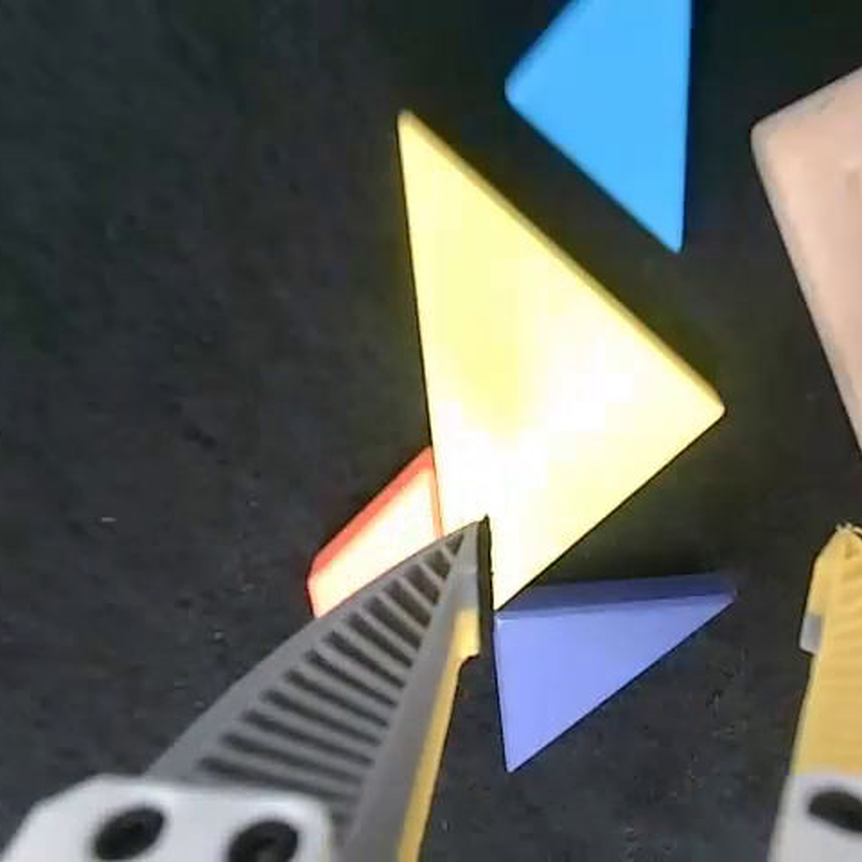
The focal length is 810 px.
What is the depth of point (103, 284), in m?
0.123
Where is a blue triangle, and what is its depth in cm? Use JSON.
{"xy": [611, 92], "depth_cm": 10.8}
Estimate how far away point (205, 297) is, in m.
0.125
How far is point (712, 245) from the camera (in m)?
0.125
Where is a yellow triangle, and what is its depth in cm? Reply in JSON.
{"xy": [532, 397], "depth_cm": 13.2}
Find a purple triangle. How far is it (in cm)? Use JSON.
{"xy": [584, 649], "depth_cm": 15.6}
